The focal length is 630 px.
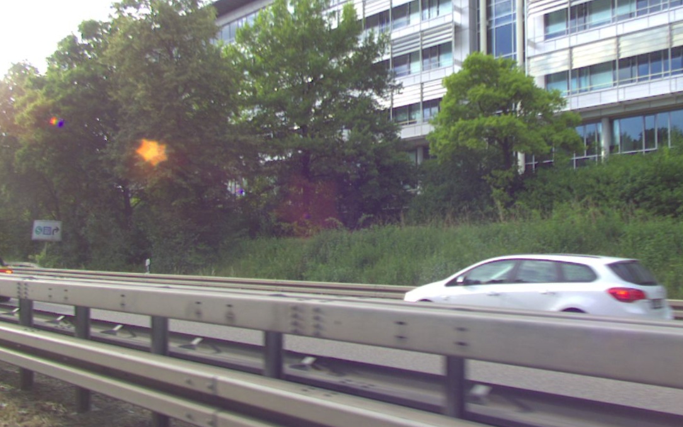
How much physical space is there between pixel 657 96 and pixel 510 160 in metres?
8.17

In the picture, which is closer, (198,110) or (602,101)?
(198,110)

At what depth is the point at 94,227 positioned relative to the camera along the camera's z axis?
110 feet

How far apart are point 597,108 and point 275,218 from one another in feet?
61.1

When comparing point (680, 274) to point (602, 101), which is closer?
point (680, 274)

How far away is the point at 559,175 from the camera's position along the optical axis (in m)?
24.1

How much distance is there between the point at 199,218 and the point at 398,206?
11403 mm

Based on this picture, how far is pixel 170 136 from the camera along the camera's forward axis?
92.0ft

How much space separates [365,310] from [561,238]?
6.01m

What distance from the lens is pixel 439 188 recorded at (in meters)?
28.3

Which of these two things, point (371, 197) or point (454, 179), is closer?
point (454, 179)

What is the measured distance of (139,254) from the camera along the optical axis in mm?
32697

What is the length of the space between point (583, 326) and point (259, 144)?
21689mm

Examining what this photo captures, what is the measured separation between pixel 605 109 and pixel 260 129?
61.0ft

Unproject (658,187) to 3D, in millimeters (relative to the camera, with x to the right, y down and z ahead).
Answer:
(10523, -841, 20381)

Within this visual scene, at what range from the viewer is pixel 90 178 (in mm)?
37909

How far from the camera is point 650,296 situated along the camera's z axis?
818 cm

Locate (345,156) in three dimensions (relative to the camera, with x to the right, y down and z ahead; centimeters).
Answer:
(22, -271, 3089)

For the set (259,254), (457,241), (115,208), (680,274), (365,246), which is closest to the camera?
(680,274)

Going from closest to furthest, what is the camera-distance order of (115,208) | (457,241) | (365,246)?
(457,241) → (365,246) → (115,208)

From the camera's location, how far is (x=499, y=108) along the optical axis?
27057 millimetres

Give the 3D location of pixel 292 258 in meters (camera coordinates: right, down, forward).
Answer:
(-1.91, 1.73, 24.87)

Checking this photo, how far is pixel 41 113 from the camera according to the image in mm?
30364
